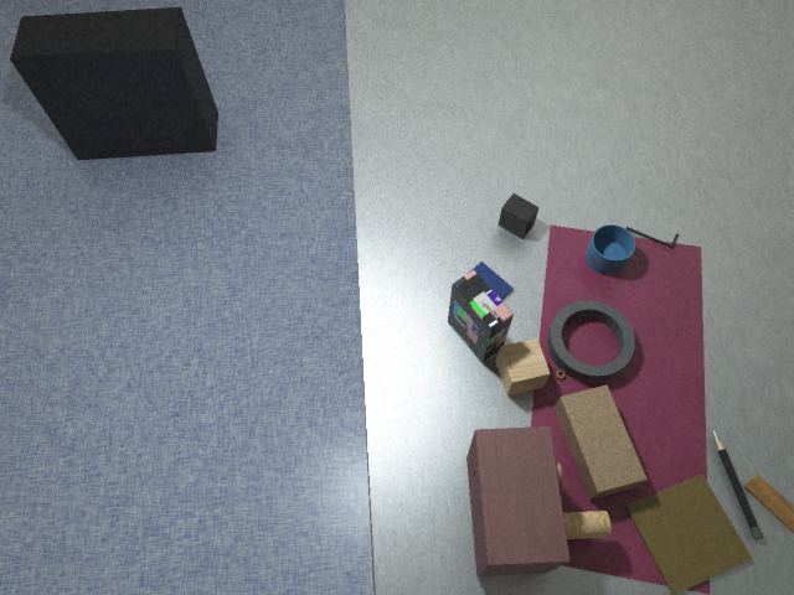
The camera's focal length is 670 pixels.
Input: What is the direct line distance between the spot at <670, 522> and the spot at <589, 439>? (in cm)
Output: 12.5 cm
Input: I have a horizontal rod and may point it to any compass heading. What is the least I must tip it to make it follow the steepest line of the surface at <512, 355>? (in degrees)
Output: 0°
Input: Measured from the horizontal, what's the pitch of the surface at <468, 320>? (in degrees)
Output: 90°
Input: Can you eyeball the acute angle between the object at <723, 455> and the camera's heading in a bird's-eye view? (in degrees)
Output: 9°
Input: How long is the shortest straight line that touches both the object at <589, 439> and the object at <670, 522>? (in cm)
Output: 1.4 cm
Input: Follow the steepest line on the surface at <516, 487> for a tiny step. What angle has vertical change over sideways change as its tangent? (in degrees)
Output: 0°
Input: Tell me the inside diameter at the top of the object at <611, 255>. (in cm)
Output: 5.2 cm
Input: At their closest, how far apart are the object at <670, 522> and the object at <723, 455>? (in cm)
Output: 1.3 cm
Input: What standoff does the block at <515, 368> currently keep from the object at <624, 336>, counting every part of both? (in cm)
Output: 2.2 cm
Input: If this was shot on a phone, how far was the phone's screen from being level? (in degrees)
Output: 28°
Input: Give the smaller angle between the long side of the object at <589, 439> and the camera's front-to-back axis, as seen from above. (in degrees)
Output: 13°
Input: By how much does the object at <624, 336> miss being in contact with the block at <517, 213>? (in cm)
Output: 12.1 cm
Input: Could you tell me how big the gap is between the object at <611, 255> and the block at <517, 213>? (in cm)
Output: 7.9 cm
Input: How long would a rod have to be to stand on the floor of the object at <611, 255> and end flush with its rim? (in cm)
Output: 3.4 cm
